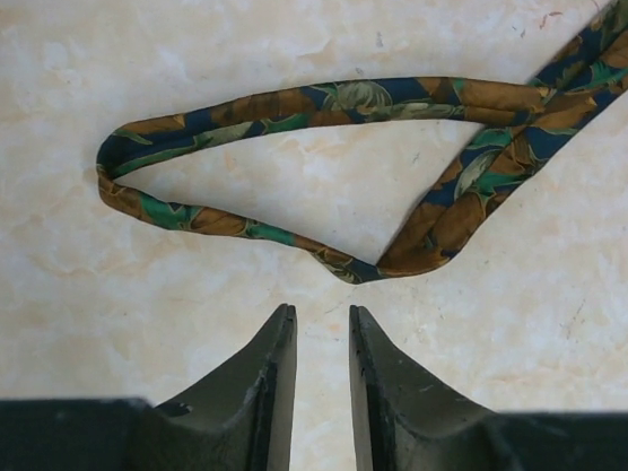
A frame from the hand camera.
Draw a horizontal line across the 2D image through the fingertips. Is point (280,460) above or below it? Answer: below
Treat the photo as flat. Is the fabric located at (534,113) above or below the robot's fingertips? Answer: above
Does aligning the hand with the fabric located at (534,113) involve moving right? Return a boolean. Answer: true
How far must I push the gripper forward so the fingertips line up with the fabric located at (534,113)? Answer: 210 mm
